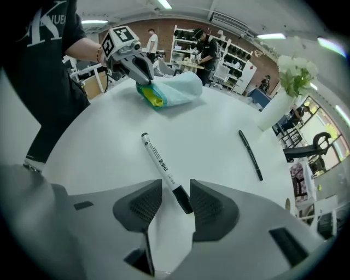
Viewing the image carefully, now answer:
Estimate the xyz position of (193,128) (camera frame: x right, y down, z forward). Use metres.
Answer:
(0.042, -0.028, 0.191)

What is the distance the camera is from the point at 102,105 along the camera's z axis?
20.5 centimetres

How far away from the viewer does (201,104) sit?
0.26 meters

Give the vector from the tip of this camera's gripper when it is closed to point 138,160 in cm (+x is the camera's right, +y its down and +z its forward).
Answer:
(-5.7, -1.8, 2.6)

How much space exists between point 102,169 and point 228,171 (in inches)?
9.10

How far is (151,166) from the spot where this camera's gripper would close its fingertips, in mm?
41

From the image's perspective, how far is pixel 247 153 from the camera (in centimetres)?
16.9

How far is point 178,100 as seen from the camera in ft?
0.71

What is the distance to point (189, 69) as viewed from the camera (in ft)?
4.32

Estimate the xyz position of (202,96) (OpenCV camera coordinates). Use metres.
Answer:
(0.107, -0.175, 0.302)

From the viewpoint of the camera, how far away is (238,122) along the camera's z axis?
9.39 inches

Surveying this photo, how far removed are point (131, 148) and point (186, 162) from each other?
10.4 cm

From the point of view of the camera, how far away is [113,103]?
0.703 feet

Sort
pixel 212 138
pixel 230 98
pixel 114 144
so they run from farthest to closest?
pixel 230 98, pixel 212 138, pixel 114 144

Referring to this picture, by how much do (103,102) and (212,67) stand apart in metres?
2.17

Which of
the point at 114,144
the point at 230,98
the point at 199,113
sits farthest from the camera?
the point at 230,98

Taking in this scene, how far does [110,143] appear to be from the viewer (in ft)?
0.46

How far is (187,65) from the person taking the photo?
47.75 inches

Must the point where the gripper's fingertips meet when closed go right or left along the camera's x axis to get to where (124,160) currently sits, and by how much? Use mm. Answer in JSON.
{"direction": "left", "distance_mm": 83}

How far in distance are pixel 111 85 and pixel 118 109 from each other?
322.1 centimetres

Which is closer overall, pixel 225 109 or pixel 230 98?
pixel 225 109

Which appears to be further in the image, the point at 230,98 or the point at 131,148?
the point at 230,98

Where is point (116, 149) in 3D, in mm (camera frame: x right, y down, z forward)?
(-112, 18, 137)

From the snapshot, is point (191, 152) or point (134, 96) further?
point (134, 96)

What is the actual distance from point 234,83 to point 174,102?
13.893ft

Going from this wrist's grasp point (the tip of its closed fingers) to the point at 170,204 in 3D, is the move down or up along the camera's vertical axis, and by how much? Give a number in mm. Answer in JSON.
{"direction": "down", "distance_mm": 40}

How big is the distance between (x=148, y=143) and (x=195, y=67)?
6.838 ft
